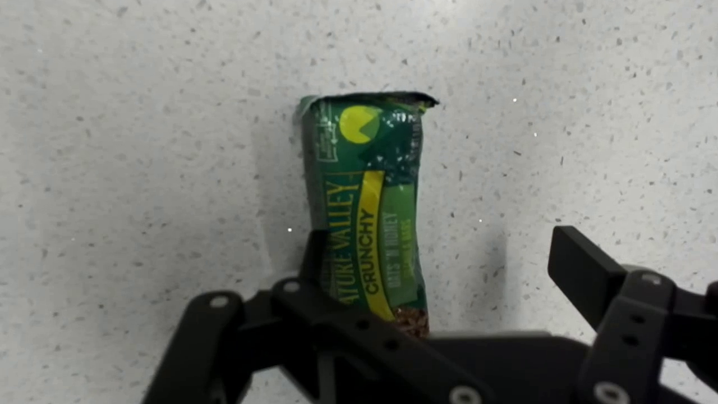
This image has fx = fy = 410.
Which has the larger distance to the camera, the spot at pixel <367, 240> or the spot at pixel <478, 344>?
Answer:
The spot at pixel <367, 240>.
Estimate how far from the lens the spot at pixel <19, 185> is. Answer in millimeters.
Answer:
About 162 millimetres.
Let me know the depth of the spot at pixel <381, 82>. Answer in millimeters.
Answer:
About 166 millimetres.
